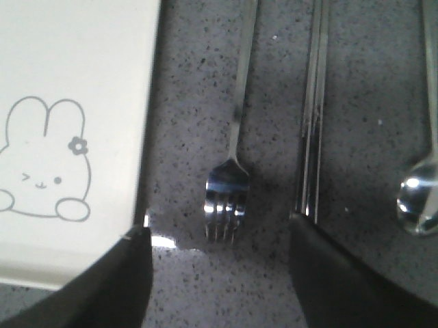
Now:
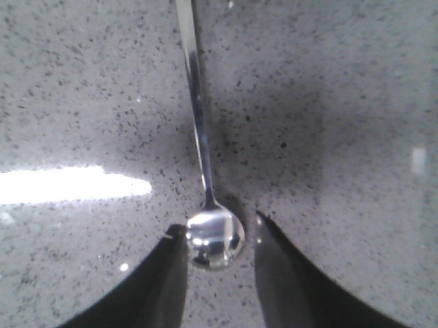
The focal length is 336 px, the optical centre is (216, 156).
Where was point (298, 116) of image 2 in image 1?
out of view
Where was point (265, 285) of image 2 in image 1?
on the gripper
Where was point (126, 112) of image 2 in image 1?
[358, 62]
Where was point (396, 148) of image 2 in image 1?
out of view
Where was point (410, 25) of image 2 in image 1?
out of view
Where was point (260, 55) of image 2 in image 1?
out of view
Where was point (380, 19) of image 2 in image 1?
out of view
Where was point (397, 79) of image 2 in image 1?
out of view
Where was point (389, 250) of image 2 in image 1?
out of view
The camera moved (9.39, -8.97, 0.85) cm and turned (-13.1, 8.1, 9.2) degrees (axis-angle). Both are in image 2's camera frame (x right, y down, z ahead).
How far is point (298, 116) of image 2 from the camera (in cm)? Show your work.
In image 1: out of view, so can't triangulate
Estimated depth ~ 20.1 cm
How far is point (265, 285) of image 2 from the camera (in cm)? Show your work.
In image 1: it moves with the camera, so can't triangulate
Estimated depth ~ 9.9 cm
